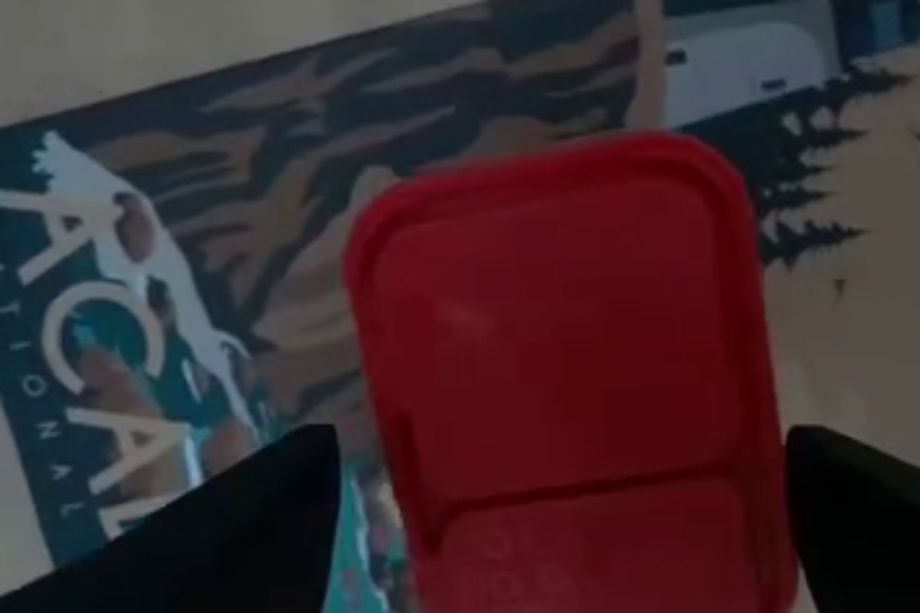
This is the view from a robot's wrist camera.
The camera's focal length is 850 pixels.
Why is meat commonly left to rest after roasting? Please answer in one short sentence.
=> Resting helps the meat retain its juices when it is carved.
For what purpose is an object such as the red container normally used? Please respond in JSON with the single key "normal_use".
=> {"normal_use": "holding or storing items"}
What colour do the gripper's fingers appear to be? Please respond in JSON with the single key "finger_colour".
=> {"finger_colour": "black"}
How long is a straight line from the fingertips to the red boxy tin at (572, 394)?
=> About 1.3 cm from the red boxy tin at (572, 394).
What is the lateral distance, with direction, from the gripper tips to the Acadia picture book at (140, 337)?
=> Roughly 8.8 cm left for the Acadia picture book at (140, 337).
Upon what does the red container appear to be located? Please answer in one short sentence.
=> The red container is on top of an illustrated printed item bearing large pale lettering.
